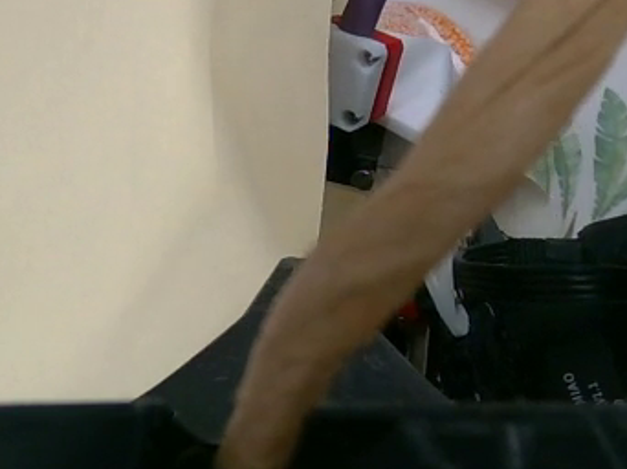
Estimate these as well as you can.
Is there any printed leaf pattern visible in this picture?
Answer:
Yes, green leaves.
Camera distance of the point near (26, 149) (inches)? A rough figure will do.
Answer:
Approximately 9 inches
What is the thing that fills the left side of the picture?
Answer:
It is a plain, cream-coloured sheet-like surface, possibly paper or card.
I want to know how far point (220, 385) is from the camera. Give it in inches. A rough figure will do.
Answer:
Approximately 3 inches
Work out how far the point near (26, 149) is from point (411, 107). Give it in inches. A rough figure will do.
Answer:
Approximately 5 inches
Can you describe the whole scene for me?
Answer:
A blurry brown strip, like twisted paper or cord, runs diagonally across the view in front of a dark gripper. A plain cream surface fills the left side, while the right side is cluttered with a black ribbed object, a white and red part, and a white surface with a leaf print.
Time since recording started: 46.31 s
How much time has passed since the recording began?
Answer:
46.31 seconds
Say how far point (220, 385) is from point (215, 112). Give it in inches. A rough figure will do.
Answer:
Approximately 4 inches
